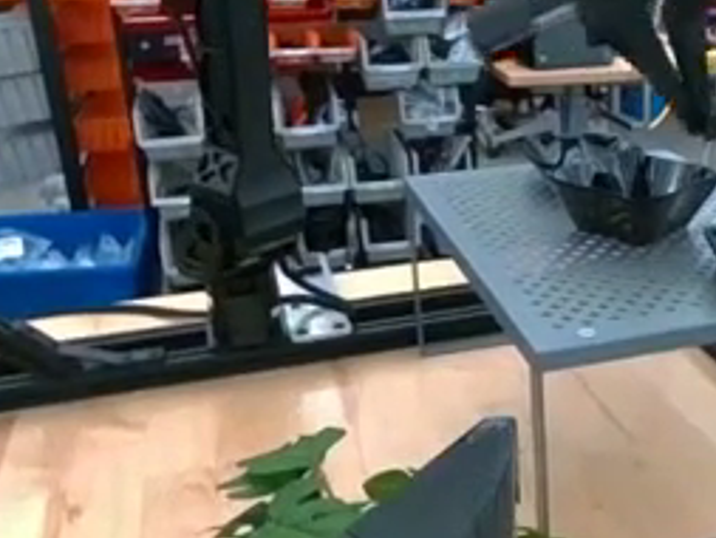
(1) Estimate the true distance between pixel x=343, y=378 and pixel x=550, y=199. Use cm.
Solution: 22.6 cm
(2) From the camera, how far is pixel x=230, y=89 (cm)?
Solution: 68.6 cm
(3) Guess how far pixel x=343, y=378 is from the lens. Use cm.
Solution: 75.0 cm
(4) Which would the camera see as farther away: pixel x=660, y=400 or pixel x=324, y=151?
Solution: Pixel x=324, y=151
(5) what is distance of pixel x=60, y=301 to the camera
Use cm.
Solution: 216.0 cm
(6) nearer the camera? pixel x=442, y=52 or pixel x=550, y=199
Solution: Pixel x=550, y=199
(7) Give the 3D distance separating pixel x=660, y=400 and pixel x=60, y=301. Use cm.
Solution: 172.5 cm
